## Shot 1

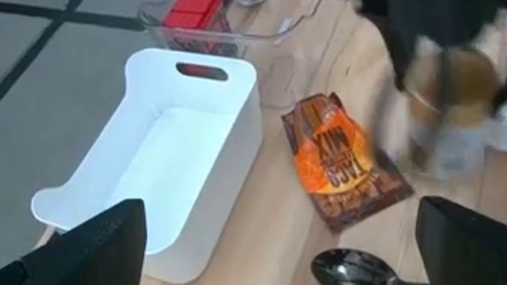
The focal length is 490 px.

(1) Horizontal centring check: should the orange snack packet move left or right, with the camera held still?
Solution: left
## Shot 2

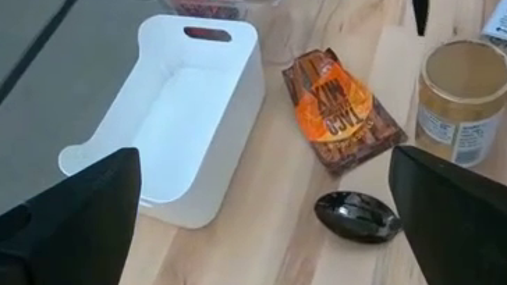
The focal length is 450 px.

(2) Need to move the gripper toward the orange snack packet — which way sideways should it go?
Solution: right
